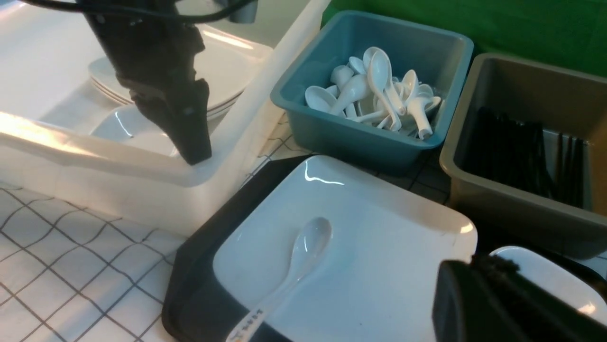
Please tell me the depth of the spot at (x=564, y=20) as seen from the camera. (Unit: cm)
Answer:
Approximately 60.9 cm.
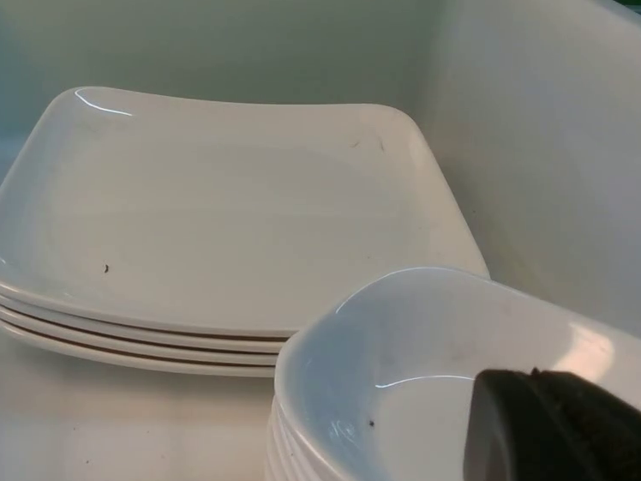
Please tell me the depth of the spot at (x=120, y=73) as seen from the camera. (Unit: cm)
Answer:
Approximately 51.8 cm.
